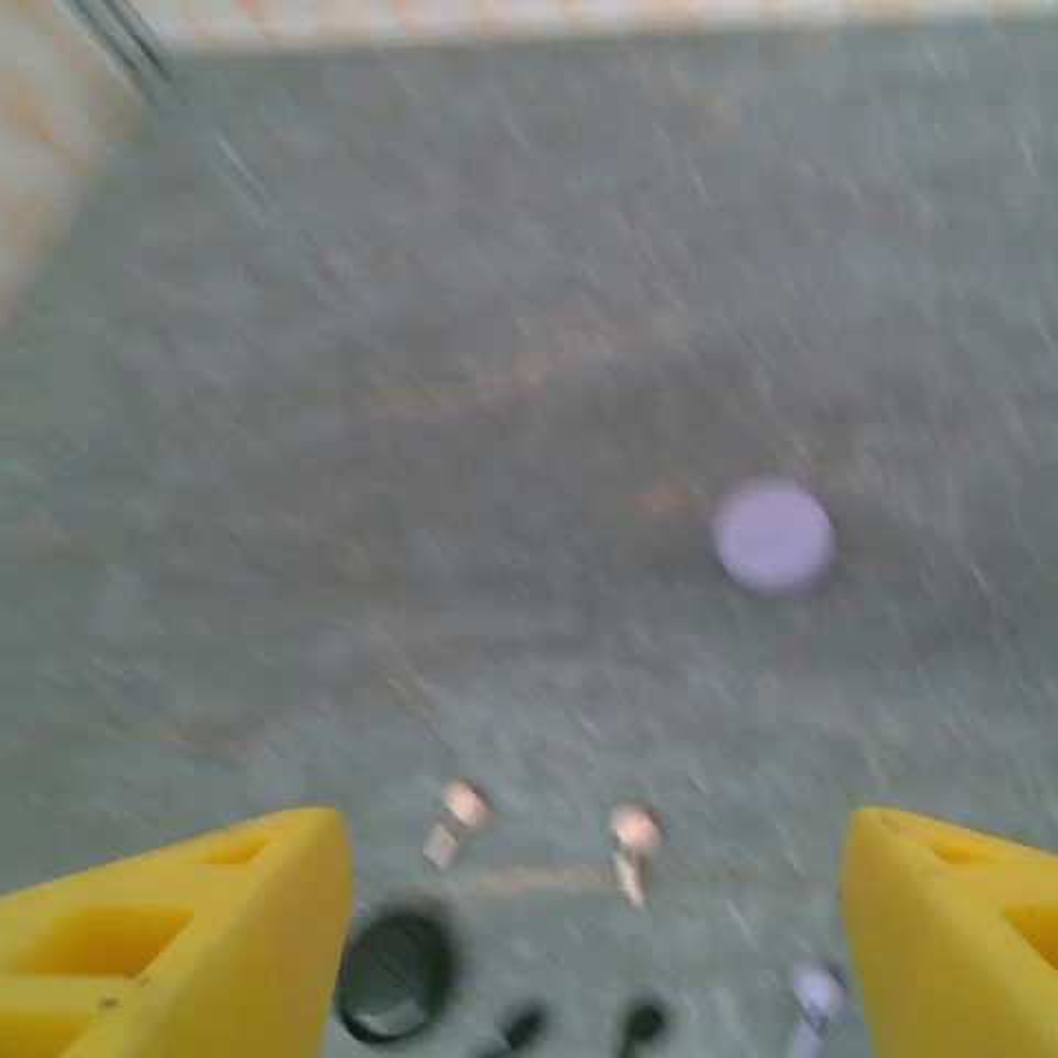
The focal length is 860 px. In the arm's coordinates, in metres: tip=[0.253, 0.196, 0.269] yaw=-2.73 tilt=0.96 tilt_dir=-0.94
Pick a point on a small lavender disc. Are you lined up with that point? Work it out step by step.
Small lavender disc: at (774, 541)
Spot straight below the gripper: (798, 925)
Error right in the image ≈ 0.008 m, ignoring height (the point only appears left of the landing spot because of the viewpoint)
Error up in the image ≈ 0.147 m
Image right, in the arm's axes = (cos(yaw), sin(yaw)) = (cos(-2.73), sin(-2.73)) = (-0.916, -0.400)
Image up, in the arm's axes = (-sin(yaw), cos(yaw)) = (0.400, -0.916)
Move = error right * image right + error up * image up = 0.008 * (-0.916, -0.400) + 0.147 * (0.400, -0.916) = (0.051, -0.138) m
Goal = tip + move = (0.253, 0.196) + (0.051, -0.138) = (0.304, 0.058) m
Length of the move = sqrt(0.051^2 + (-0.138)^2) = 0.147 m
Lined up (within 0.02 m)? 0.147 >= 0.02, so no
